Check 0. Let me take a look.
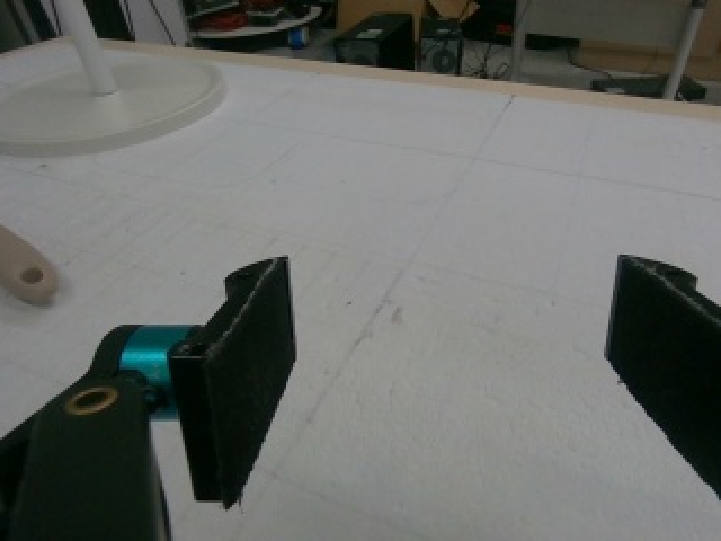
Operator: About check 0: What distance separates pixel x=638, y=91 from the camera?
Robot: It's about 76.9 inches away.
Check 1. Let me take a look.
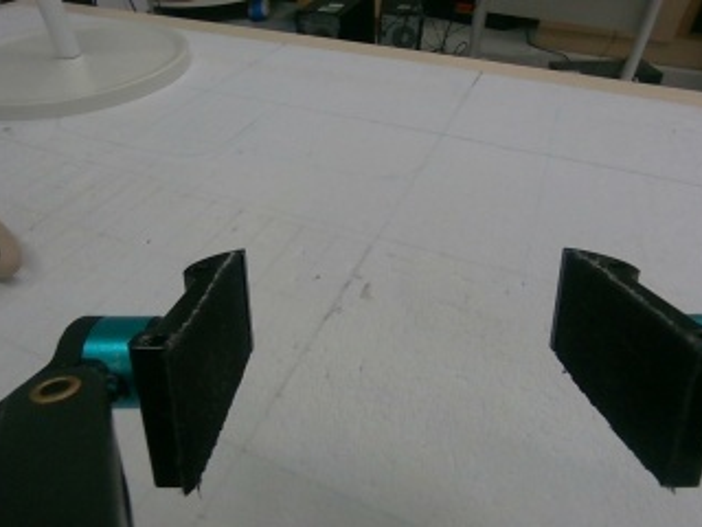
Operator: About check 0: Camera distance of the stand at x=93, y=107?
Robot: Looks like 17.2 inches.
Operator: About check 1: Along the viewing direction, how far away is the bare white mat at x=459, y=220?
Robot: The bare white mat at x=459, y=220 sits about 10.3 inches away.
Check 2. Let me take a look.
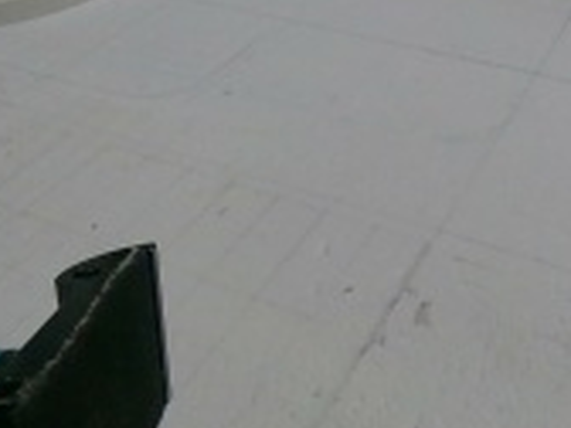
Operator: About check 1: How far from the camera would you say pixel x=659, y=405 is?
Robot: Depth: 2.9 inches.
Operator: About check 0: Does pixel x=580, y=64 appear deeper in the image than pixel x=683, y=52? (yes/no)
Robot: yes
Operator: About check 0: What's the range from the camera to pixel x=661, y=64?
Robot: That's 80.5 inches.
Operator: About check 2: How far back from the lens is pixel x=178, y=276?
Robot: It's about 9.5 inches away.
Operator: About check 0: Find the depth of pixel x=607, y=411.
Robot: Pixel x=607, y=411 sits about 7.1 inches away.
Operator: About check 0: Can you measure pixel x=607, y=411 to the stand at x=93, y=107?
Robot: I'd say 17.9 inches.
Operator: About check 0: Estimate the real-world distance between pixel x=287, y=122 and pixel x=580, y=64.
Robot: About 96.2 inches, straight-line.
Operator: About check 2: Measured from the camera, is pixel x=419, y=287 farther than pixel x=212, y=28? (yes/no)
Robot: no
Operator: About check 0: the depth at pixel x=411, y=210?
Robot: Pixel x=411, y=210 sits about 11.7 inches away.
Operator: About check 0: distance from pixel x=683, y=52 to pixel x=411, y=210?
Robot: Roughly 71.1 inches in a straight line.
